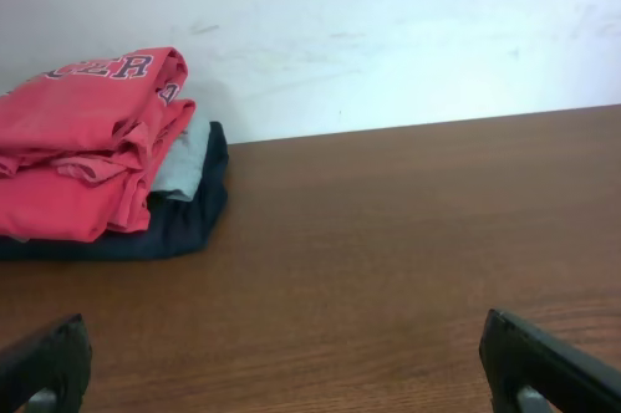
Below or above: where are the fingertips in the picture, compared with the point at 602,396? above
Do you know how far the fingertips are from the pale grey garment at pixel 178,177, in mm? 334 mm
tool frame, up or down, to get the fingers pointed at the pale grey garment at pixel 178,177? down
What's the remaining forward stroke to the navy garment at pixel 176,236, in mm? 256 mm
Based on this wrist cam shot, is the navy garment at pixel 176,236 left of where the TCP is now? yes
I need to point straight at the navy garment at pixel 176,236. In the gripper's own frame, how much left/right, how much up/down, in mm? left by 107 mm and down by 138 mm
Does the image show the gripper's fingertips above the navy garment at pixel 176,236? no
